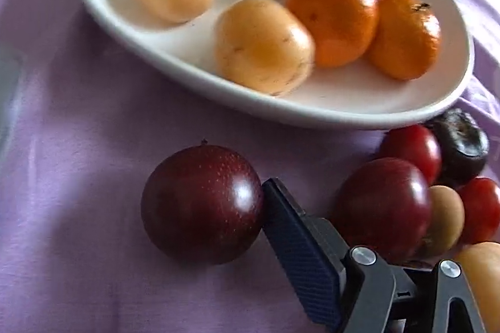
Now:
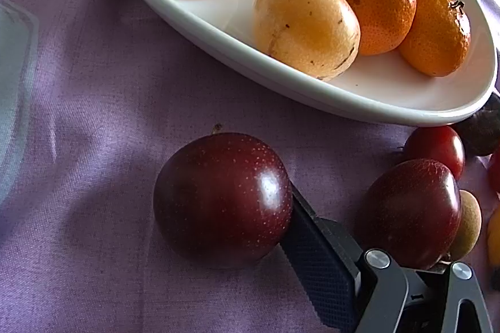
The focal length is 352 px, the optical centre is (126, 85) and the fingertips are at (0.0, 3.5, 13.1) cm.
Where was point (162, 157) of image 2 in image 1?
[137, 173]
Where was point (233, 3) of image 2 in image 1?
[200, 30]
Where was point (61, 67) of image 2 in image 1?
[43, 99]
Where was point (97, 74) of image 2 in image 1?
[74, 105]
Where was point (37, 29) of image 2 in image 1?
[25, 66]
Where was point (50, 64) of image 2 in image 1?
[34, 96]
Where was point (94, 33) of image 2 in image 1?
[75, 67]
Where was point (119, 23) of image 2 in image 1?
[100, 57]
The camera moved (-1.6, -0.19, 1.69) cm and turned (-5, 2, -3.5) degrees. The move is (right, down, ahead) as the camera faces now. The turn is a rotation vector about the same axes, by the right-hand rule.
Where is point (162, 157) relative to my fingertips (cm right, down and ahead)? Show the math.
Match in image 1: (137, 173)
Lens distortion: small
Without the rotation = (137, 173) rotated by (5, -2, 3.5) degrees = (120, 141)
Parallax in x = 120 - 162 = -42 px
Pixels from centre = 120 - 126 = -6 px
Depth = (focal length * move right - pixels from centre * move ahead) / parallax = (352 * (-1.6) - (-6) * 1.69) / (-42) = (-563.2 - (-10.14)) / (-42) = -553.06 / (-42) = 13.2 cm
Right of the camera = (x - centre x) * depth / focal length = (162 - 126) * 13.2 / 352 = 1.3 cm
Down from the camera = (y - centre y) * depth / focal length = (157 - 85) * 13.2 / 352 = 2.7 cm
From the fingertips = (right, down, depth) - fingertips = (1.3, 2.7, 13.2) - (0.0, 3.5, 13.1) = (1.3, -0.8, 0.1) cm
If I closed now, would that point be between the fingertips? yes
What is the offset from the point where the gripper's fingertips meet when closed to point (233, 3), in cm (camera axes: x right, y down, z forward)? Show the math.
Match in image 1: (200, 30)
Lens distortion: too large to triangulate
Depth: about 16.3 cm
Right of the camera: about 5.2 cm
Down from the camera: about -4.0 cm
From the fingertips = (right, down, depth) - fingertips = (5.2, -4.0, 16.3) - (0.0, 3.5, 13.1) = (5.2, -7.5, 3.2) cm
If I closed now, would that point be between the fingertips? no
